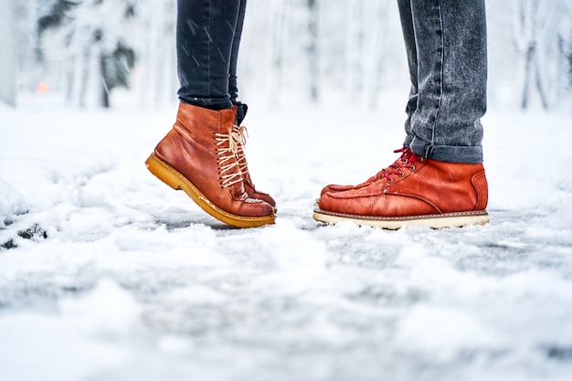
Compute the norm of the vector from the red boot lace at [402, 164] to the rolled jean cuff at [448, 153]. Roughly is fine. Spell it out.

nine centimetres

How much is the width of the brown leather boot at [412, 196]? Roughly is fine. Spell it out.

twelve centimetres

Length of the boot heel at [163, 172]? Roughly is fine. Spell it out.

eight centimetres

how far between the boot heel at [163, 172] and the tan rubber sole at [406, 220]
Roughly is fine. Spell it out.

forty-three centimetres

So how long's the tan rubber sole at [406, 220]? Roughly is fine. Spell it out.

thirty centimetres

